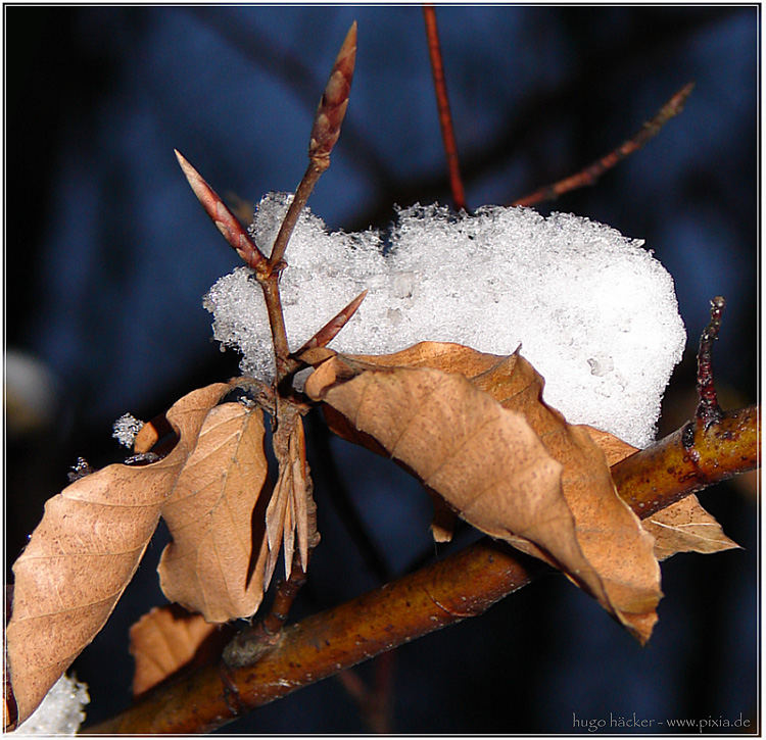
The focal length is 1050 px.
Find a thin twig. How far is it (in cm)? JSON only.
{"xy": [320, 139], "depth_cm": 13.2}
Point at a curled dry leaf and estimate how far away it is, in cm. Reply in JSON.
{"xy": [501, 461], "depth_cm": 13.3}
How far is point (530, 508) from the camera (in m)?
0.13
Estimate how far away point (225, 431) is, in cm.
16.4
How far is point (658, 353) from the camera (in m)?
0.17
